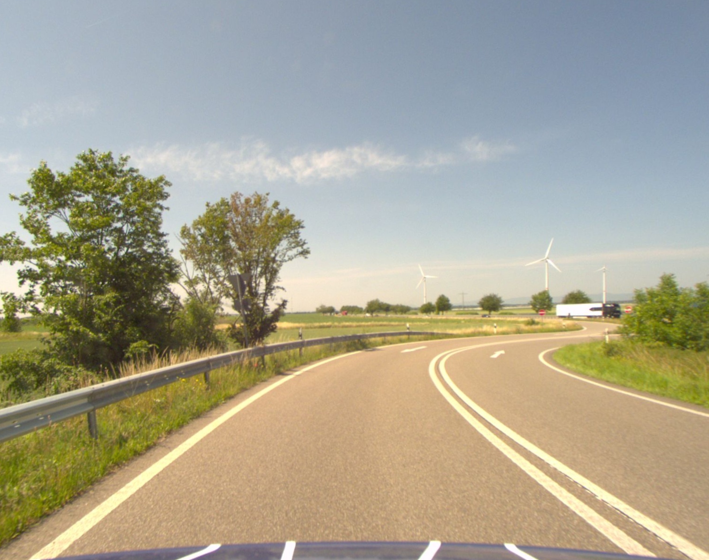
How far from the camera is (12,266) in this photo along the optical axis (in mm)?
8780

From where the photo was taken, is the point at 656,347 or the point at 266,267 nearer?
the point at 266,267

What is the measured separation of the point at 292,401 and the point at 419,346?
1921cm

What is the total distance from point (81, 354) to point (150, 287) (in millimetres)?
2805

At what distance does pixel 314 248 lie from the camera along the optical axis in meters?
22.9

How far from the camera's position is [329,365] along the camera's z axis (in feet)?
51.0

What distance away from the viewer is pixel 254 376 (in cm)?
1015

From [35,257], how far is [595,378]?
15.6 m

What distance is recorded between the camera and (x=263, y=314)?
73.5 feet

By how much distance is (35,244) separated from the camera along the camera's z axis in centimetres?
1170

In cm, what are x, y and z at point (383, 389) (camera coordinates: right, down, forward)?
(65, 270, 1055)

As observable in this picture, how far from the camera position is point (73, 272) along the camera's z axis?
10.4 m

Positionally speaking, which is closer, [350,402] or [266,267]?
[350,402]

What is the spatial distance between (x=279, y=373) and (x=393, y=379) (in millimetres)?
3258

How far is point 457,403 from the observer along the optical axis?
895 centimetres

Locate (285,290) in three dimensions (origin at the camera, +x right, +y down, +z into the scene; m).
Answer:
(-3.96, 0.60, 23.37)

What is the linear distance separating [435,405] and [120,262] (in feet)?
31.4

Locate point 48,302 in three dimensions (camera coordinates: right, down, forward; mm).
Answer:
(-7956, 512, 10021)

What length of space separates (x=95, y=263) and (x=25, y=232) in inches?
132

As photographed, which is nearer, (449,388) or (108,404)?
(108,404)

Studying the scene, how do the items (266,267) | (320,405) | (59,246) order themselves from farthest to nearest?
1. (266,267)
2. (59,246)
3. (320,405)

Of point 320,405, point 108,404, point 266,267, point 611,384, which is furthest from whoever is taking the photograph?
point 266,267

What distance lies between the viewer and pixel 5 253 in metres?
8.98
